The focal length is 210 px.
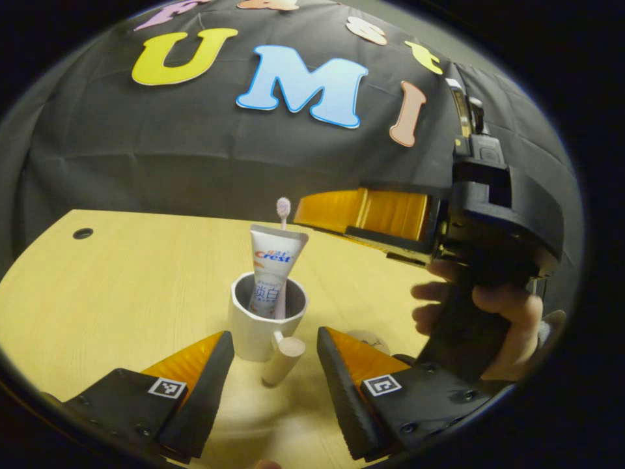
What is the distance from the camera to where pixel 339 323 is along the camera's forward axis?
13.25 inches

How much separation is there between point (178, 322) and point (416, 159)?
0.964 meters

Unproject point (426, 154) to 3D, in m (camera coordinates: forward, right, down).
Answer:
(0.731, 0.499, -0.380)

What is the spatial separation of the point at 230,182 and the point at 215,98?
0.301 m

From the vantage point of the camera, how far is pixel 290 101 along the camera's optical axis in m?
0.498

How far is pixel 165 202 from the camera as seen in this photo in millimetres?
512

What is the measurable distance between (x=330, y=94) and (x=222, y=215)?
56.5 centimetres

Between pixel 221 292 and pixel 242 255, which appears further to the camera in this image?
pixel 242 255

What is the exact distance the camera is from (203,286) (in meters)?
0.307

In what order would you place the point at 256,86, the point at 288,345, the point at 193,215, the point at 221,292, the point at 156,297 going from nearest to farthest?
1. the point at 288,345
2. the point at 156,297
3. the point at 221,292
4. the point at 256,86
5. the point at 193,215

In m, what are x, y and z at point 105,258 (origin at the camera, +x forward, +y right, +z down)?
(0.252, -0.396, 0.052)

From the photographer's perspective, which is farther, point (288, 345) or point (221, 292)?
point (221, 292)

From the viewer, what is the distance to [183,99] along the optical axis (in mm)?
380

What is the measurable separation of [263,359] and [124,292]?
248 mm

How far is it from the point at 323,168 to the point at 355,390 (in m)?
0.665

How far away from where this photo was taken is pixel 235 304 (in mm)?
187

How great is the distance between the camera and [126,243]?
1.050ft

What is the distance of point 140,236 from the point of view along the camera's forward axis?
1.182 ft

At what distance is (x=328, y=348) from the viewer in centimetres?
11.5

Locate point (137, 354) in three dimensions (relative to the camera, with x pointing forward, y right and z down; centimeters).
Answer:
(14.4, -20.6, 17.0)

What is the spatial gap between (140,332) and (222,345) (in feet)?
0.627

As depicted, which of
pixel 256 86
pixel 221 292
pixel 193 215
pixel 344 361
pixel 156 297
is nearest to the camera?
pixel 344 361
